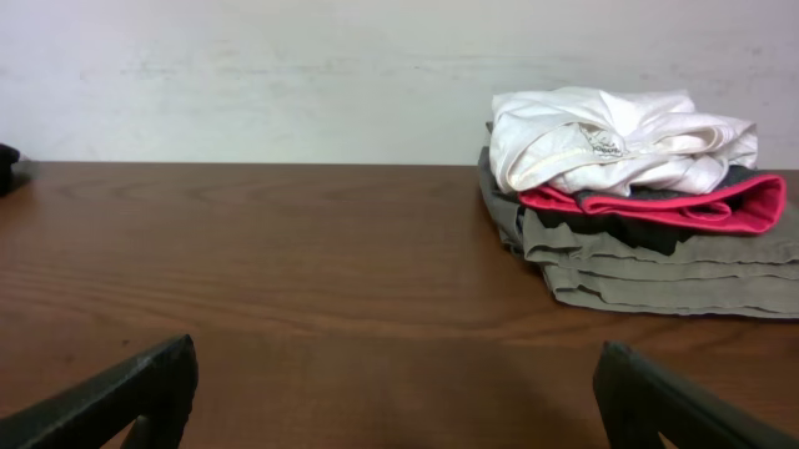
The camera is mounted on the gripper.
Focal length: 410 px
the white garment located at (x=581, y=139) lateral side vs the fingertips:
right
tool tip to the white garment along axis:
0.288 m
